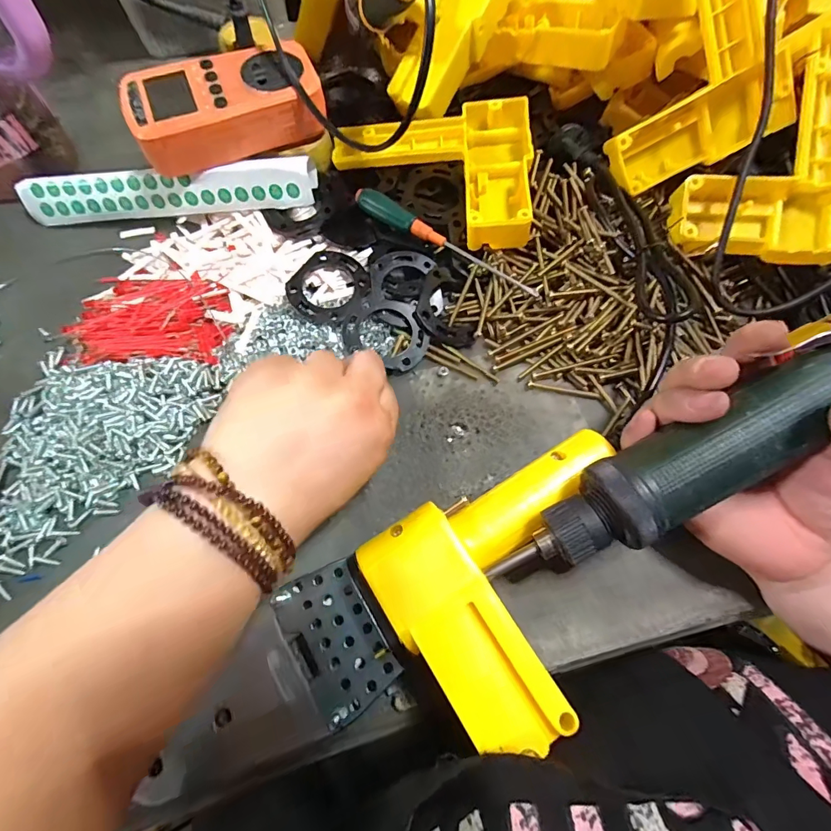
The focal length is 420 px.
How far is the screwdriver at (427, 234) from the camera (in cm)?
30.4
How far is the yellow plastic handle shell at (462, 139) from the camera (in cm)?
31.0
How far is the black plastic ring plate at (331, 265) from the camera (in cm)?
30.2
